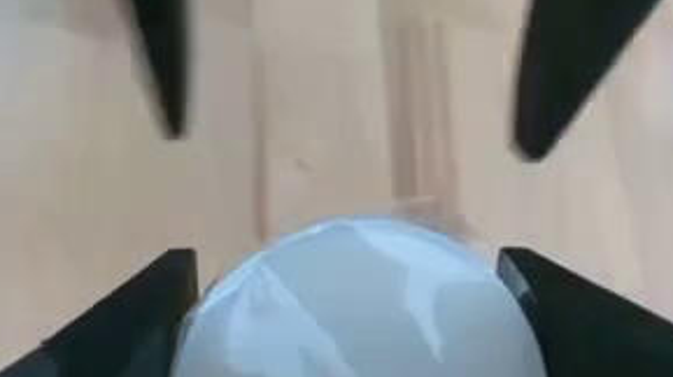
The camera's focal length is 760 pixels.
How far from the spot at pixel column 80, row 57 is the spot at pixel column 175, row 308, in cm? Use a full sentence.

The segment joining the spot at pixel column 175, row 308 and the spot at pixel column 80, row 57 has a length of 16.0 cm.

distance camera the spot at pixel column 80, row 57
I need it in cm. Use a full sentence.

The camera is separated from the spot at pixel column 80, row 57 by 22.6 cm.

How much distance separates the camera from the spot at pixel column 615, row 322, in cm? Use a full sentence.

The distance between the lens and the spot at pixel column 615, row 322 is 8.3 cm.

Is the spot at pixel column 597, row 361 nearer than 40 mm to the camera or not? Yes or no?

no

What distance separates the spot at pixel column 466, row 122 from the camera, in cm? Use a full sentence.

The camera sees the spot at pixel column 466, row 122 at a depth of 26.8 cm.

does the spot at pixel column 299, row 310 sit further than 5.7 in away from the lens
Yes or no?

no

